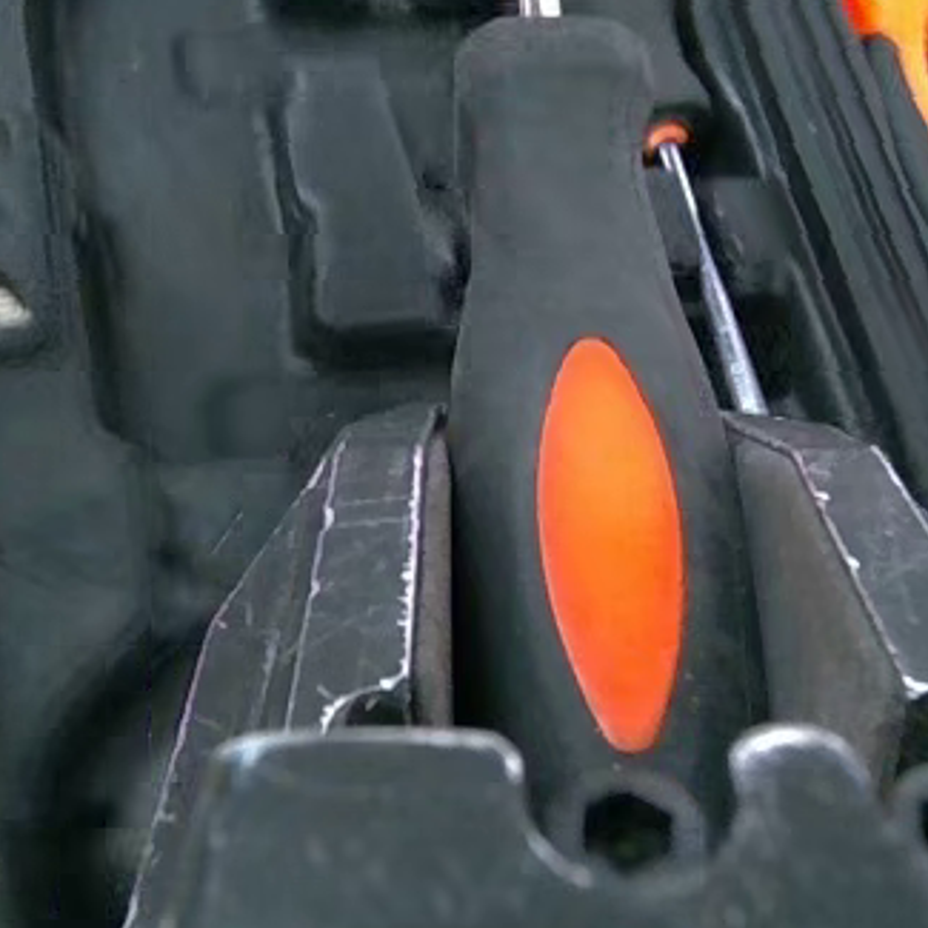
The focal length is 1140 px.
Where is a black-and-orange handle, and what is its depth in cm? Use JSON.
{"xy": [603, 575], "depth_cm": 8.1}
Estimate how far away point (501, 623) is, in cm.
8.0
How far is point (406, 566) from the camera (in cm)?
6.8
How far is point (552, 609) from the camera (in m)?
0.079
